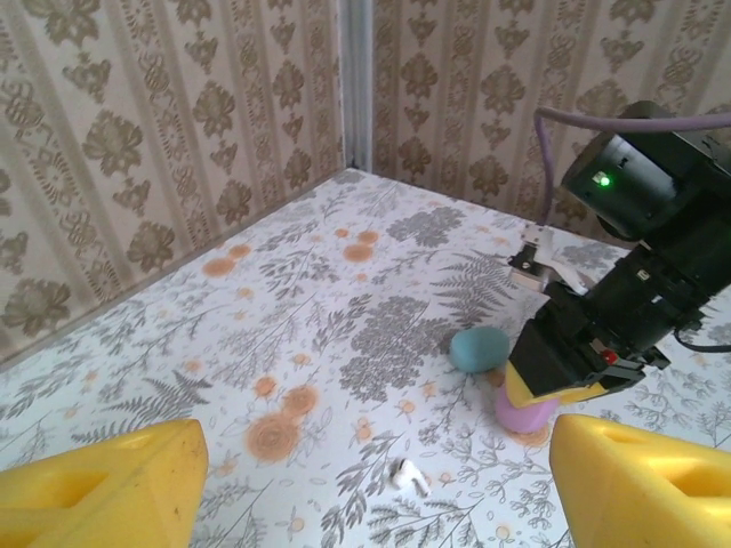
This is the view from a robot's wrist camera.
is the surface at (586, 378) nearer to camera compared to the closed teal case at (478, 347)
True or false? True.
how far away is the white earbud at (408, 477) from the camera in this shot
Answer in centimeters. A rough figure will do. 34 cm.
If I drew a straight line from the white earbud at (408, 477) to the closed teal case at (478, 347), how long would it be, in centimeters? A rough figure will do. 14 cm.
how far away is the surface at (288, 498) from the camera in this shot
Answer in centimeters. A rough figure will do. 34 cm.
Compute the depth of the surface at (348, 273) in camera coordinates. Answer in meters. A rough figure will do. 0.56 m.
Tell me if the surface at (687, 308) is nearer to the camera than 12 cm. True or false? False.
